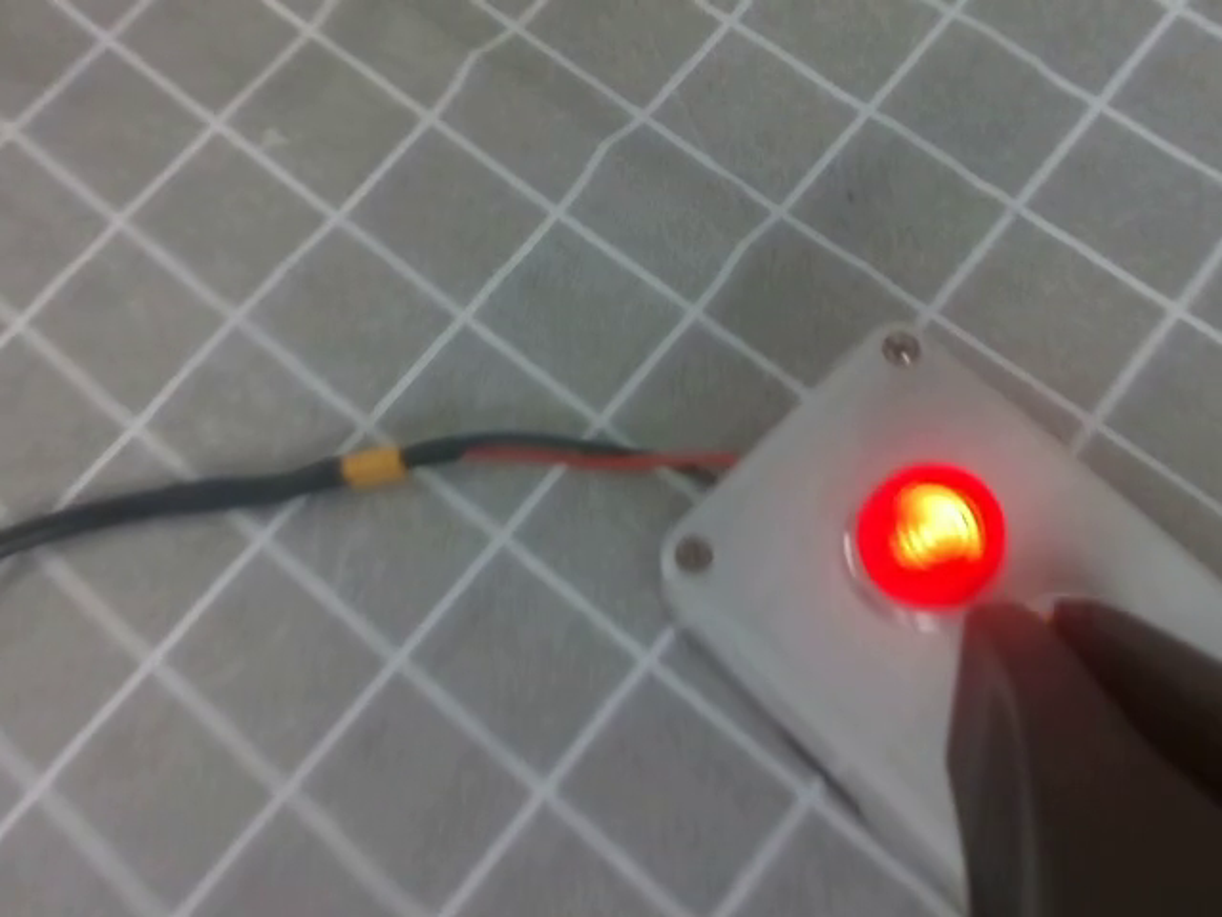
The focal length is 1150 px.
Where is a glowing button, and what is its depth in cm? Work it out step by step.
Location: (927, 537)
Endpoints: (875, 587), (989, 489)
Size in the image = sqrt((989 - 875)**2 + (587 - 489)**2) = 150 px
Actual size ~ 2.8 cm
Distance from the camera = focal length * actual size / size in the image = 1150 * 2.8 / 150 = 21.5 cm
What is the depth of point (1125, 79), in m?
0.325
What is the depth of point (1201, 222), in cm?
31.0
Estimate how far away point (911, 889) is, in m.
0.266
